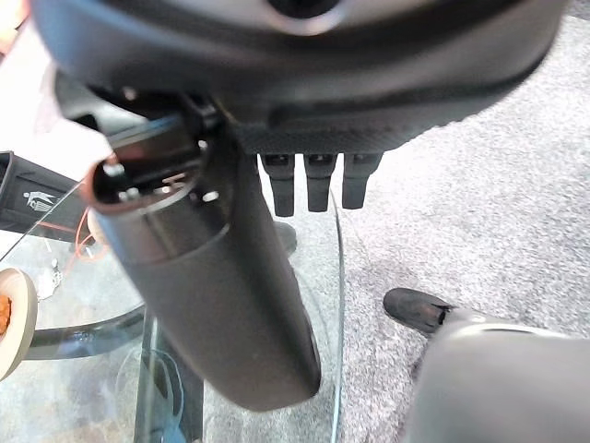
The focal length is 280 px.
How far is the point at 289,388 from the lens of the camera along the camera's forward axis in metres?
0.085

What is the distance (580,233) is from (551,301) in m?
0.131

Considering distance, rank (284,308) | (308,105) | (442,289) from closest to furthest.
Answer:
1. (308,105)
2. (284,308)
3. (442,289)

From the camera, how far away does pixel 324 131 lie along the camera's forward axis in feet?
0.202

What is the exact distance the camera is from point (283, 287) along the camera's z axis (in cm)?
7.8

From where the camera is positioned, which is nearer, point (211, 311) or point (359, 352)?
point (211, 311)

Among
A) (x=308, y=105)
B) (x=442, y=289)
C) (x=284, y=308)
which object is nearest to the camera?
(x=308, y=105)

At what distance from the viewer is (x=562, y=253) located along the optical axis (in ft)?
1.598

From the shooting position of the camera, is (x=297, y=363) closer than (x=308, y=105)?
No

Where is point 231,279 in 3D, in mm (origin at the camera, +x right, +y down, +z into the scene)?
(-15, 11, 65)

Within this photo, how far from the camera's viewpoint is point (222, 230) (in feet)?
0.198

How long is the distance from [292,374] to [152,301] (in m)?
0.046

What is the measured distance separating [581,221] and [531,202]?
8.0 centimetres

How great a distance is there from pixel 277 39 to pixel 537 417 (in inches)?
7.56

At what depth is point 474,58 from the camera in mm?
44

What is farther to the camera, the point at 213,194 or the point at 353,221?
the point at 353,221

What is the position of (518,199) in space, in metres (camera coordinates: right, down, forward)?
(0.431, -0.059, 0.533)

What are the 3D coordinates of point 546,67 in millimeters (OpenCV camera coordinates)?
(529, -341, 574)

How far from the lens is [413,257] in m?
0.579

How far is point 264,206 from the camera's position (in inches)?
2.89

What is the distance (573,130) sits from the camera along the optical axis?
52.7cm

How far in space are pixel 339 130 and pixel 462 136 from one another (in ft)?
2.203

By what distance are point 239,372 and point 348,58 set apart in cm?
7.7
